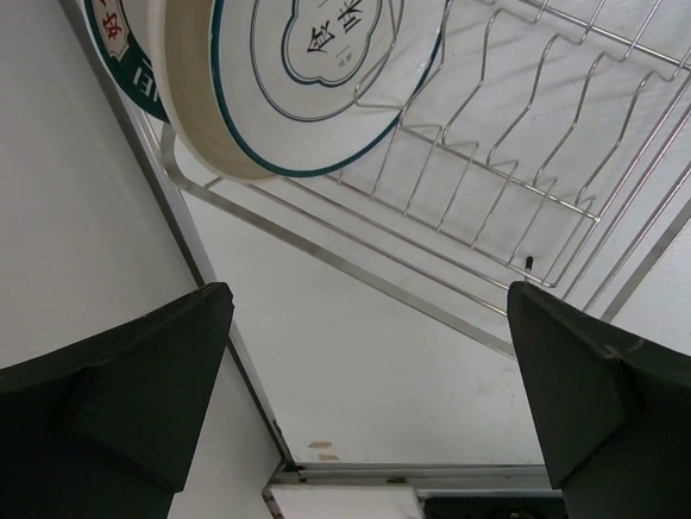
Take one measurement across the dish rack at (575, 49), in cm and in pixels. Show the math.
True size ≈ 21.7 cm
Edges: (389, 3), (647, 178)
Size in the image = √((647 - 389)² + (178 - 3)²) = 312 px
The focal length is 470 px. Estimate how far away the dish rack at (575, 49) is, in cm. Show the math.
Depth = focal length · true size / size in the image = 470 · 21.7 / 312 = 32.7 cm
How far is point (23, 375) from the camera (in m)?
0.077
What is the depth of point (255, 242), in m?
0.449
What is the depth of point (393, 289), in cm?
31.5
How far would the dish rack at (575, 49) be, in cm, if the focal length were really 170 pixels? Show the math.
Depth = focal length · true size / size in the image = 170 · 21.7 / 312 = 11.8 cm
